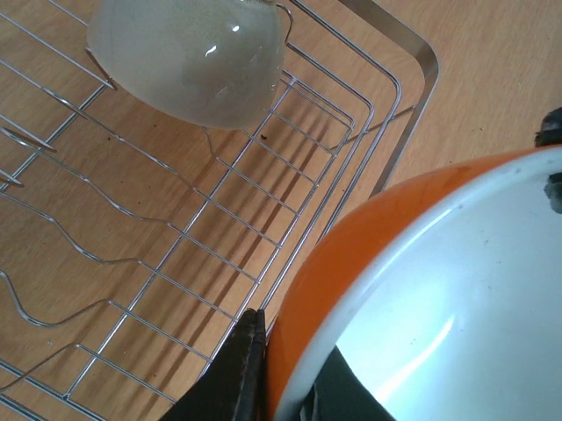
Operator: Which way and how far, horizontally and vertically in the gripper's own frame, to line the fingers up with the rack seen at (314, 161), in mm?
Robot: right 28, down 25
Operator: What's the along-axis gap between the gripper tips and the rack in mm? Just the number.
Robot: 222
